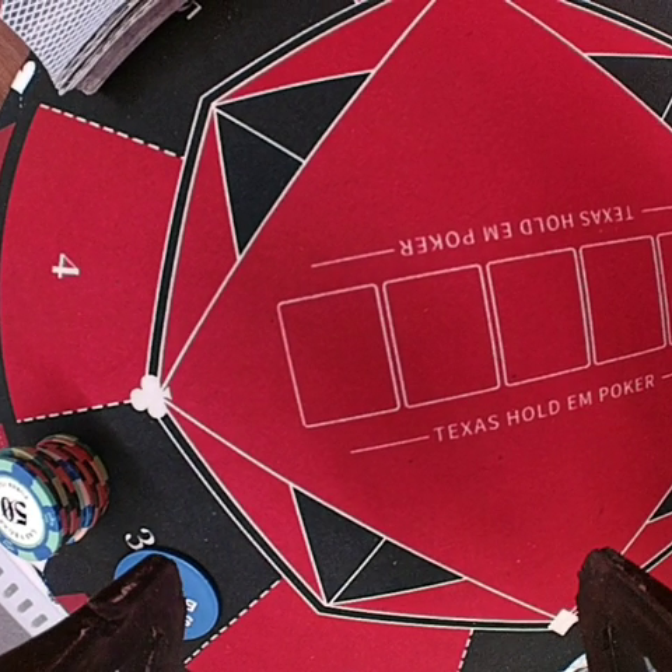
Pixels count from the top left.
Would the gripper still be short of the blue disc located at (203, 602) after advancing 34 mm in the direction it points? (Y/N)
Y
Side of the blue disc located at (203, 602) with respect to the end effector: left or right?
Should be left.
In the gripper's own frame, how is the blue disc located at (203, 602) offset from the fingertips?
The gripper should go 73 mm left, 85 mm down and 48 mm forward.
